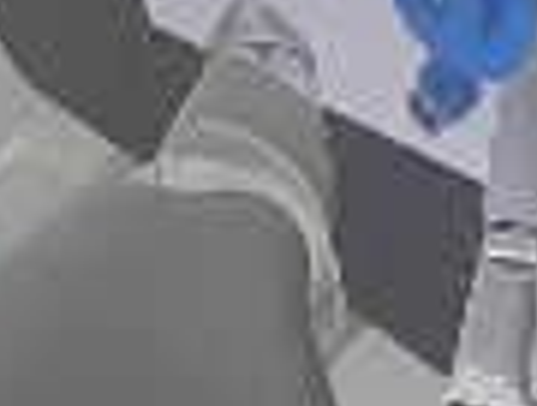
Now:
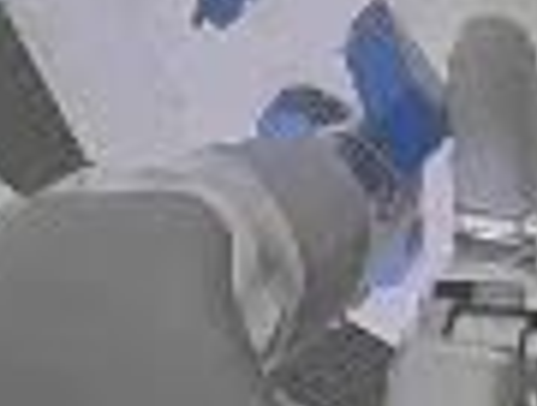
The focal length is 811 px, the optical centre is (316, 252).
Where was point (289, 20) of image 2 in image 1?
out of view
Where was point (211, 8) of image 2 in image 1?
out of view
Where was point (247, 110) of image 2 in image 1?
out of view
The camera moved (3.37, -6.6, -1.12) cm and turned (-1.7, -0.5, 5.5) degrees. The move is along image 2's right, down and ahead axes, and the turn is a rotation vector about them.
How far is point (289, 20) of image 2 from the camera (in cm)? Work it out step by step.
In image 1: out of view, so can't triangulate
Estimated depth ≈ 22.0 cm
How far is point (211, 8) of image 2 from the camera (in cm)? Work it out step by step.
In image 1: out of view, so can't triangulate
Estimated depth ≈ 21.4 cm
